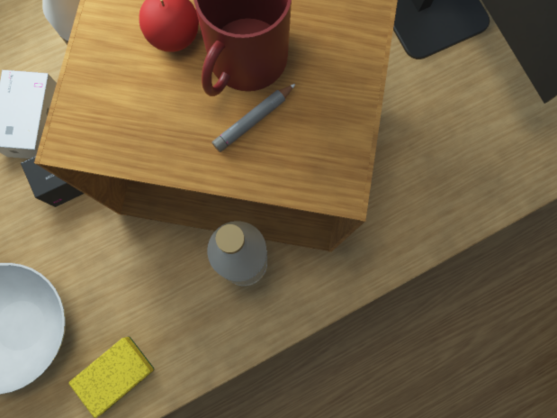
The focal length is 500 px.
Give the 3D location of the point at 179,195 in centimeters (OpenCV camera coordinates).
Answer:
(-16.6, -2.2, 84.0)

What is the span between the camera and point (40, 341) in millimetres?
791

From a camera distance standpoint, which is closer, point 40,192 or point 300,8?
point 300,8

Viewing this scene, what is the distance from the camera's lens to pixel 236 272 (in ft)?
2.028

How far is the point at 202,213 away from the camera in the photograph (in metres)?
0.835

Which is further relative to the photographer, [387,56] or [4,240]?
[4,240]

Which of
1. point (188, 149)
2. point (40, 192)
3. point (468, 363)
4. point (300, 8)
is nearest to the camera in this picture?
point (188, 149)

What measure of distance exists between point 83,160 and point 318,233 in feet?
1.353

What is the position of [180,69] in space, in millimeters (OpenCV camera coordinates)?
(-110, -156, 562)

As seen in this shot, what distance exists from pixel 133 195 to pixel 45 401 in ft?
1.146

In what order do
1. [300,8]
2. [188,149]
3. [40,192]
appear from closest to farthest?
[188,149], [300,8], [40,192]

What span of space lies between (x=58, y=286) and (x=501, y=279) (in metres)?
1.328

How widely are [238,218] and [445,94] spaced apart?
0.430 meters

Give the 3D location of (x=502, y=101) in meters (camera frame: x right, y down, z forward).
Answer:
(0.398, -0.191, 0.887)

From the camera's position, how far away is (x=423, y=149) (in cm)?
86.8

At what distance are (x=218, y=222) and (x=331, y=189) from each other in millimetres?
336

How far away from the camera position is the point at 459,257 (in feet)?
5.269

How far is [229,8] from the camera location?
21.39 inches

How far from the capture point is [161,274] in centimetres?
81.9

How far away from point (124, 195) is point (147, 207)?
0.043 metres

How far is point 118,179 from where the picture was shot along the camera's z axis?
0.791m

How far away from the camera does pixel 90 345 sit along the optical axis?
0.796m
